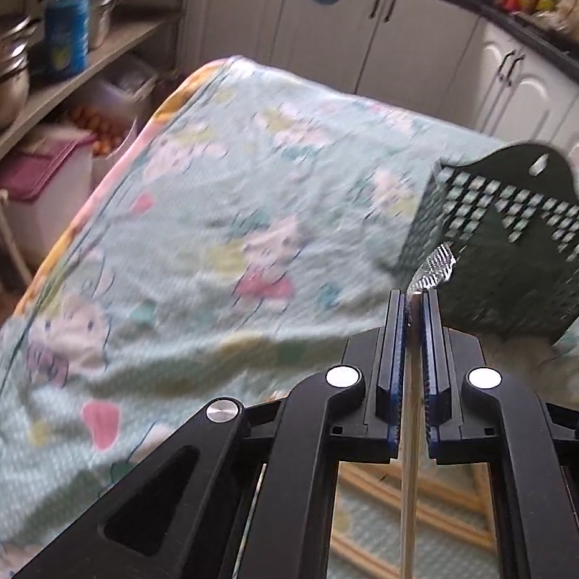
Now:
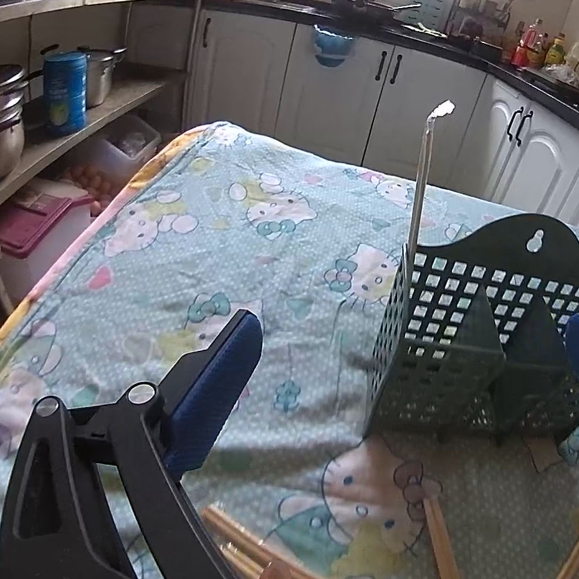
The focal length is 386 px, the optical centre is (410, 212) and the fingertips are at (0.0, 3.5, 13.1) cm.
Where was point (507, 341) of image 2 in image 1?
[514, 246]
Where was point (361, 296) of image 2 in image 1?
[382, 211]
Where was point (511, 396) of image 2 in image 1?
[517, 292]
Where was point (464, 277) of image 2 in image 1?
[479, 191]
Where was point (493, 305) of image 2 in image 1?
[501, 217]
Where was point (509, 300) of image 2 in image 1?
[514, 213]
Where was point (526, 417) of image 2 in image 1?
[526, 315]
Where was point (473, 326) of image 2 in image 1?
[486, 233]
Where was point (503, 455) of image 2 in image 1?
[507, 349]
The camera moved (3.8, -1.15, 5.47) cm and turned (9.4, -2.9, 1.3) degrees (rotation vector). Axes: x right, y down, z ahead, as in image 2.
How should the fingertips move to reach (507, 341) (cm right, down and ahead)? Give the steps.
Match in image 1: (514, 246)
Lens distortion: too large to triangulate
Estimated depth ≈ 29.5 cm
Right of the camera ≈ 7.9 cm
Down from the camera ≈ 10.6 cm
Offset = (right, down, depth) - fingertips = (7.9, 10.6, 29.5) - (0.0, 3.5, 13.1) = (7.9, 7.1, 16.4) cm
Between the fingers? no
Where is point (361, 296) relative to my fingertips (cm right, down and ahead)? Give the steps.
Match in image 1: (382, 211)
Lens distortion: small
With the camera's turn undone = (382, 211) rotated by (-9.4, 2.9, -1.3) degrees = (402, 275)
Shift in x = 402 - 361 = 41 px
Pixels from centre = 402 - 410 = -8 px
Depth = (focal length · move right - pixels from centre · move ahead) / shift = (386 · 3.8 - (-8) · 5.47) / 41 = (1466.8 - (-43.76)) / 41 = 1510.56 / 41 = 36.8 cm
Right of the camera ≈ -4.8 cm
Down from the camera ≈ 8.2 cm
Offset = (right, down, depth) - fingertips = (-4.8, 8.2, 36.8) - (0.0, 3.5, 13.1) = (-4.8, 4.7, 23.7) cm
Between the fingers? no
